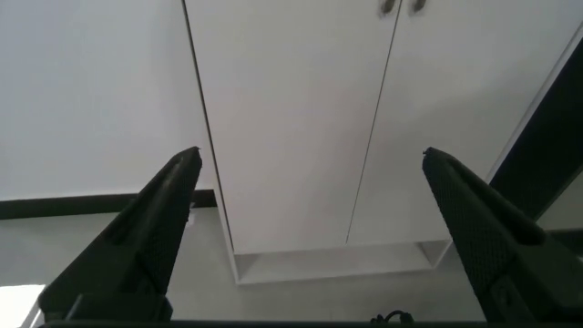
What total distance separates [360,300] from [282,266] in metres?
0.179

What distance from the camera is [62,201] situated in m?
0.744

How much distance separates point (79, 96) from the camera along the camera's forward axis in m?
0.593

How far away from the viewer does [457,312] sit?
2.014 feet

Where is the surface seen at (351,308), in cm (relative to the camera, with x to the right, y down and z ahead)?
(12.6, 28.9, 61.6)

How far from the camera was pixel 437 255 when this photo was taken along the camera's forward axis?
658 mm

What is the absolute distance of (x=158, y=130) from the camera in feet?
2.178

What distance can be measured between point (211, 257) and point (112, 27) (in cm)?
49.5

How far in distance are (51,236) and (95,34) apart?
0.485m

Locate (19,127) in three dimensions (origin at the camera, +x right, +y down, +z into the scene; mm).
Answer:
(-574, -89, 625)

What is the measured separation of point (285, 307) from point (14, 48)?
0.699 m

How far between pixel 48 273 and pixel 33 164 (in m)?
0.256

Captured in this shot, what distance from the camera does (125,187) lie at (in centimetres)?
76.1

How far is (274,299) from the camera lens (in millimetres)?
620

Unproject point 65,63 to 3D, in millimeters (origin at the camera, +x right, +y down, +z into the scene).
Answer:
(-420, -197, 549)

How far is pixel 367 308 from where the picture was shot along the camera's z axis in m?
0.617

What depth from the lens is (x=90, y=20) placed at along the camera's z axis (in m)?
0.508

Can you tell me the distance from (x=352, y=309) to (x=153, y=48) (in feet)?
2.110
